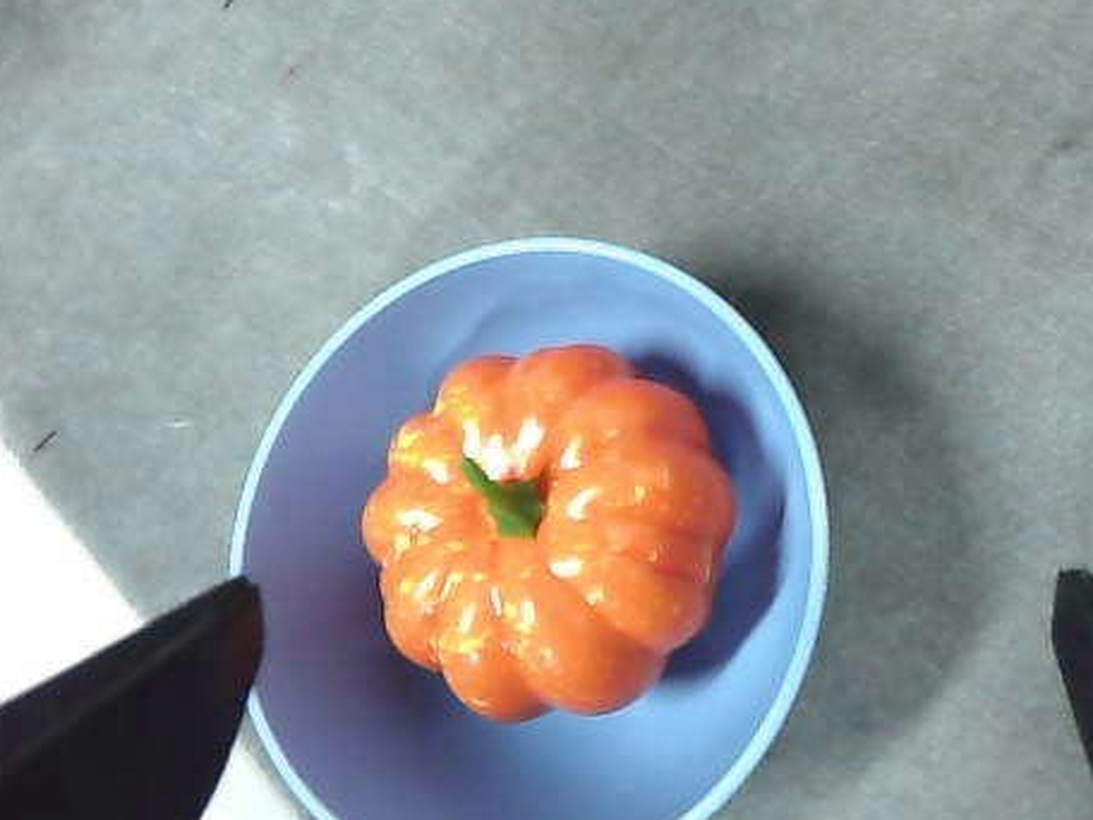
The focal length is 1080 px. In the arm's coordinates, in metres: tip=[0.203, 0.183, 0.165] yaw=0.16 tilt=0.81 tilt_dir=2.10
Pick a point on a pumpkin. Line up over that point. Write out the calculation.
Pumpkin: pixel (552, 528)
Spot straight below the gripper: (873, 690)
Gap right in the image ≈ -0.052 m
Gap up in the image ≈ 0.028 m
Image right, in the arm's axes = (cos(yaw), sin(yaw)) = (cos(0.16), sin(0.16)) = (0.987, 0.159)
Image up, in the arm's axes = (-sin(yaw), cos(yaw)) = (-0.159, 0.987)
Move = gap right × image right + gap up × image up = -0.052 × (0.987, 0.159) + 0.028 × (-0.159, 0.987) = (-0.056, 0.019) m
New position = tip + move = (0.203, 0.183) + (-0.056, 0.019) = (0.147, 0.202) m
Length of the move = √((-0.056)² + 0.019²) = 0.059 m
Lined up to begin with (within 0.02 m)? 0.059 ≥ 0.02, so no
